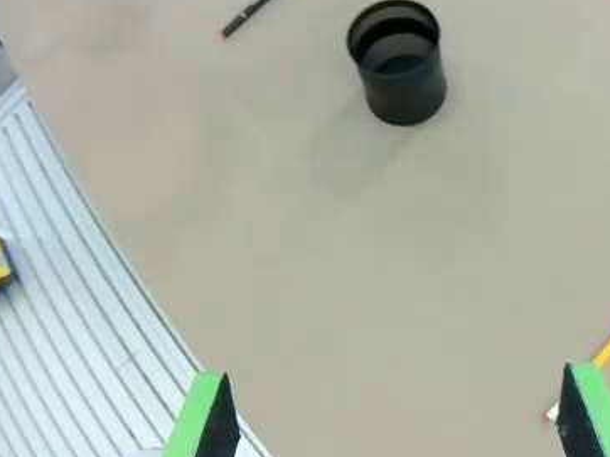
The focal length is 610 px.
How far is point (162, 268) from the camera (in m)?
0.585
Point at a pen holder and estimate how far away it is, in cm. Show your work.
Pixel: (393, 41)
Edges: (388, 0), (404, 125)
Size in the image = √((404 − 388)² + (125 − 0)²) = 126 px
Physical size ≈ 12.1 cm
Depth = focal length × physical size ÷ size in the image = 610 × 12.1 ÷ 126 = 58.6 cm
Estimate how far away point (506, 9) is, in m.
0.625
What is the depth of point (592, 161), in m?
0.560
